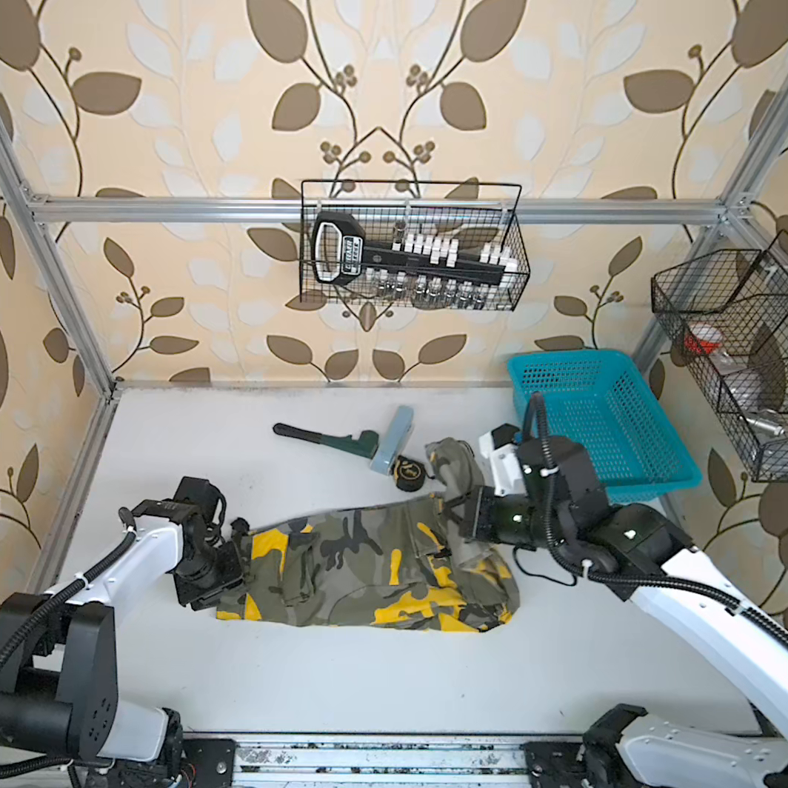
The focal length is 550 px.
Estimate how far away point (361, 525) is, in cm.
96.3
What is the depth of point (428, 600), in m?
0.875
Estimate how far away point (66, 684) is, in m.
0.436
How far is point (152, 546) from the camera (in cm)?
58.5
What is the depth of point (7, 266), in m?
0.921
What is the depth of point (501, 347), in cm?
119.3
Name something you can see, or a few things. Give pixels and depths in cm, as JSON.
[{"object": "red capped item", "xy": [704, 338], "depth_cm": 82.2}, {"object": "black socket set holder", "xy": [341, 253], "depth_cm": 86.6}, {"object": "clear plastic bag", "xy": [743, 389], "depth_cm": 81.5}]
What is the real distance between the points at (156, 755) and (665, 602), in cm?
57.0
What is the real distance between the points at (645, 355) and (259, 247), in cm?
84.1
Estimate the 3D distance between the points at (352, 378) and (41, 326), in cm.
64.7
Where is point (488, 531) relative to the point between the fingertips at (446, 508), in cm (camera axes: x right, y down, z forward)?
2.9, 1.5, -9.8
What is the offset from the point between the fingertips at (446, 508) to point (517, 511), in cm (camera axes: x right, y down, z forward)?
5.3, -1.2, -12.7
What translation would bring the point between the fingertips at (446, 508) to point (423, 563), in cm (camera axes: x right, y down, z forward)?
0.0, 11.9, 19.6
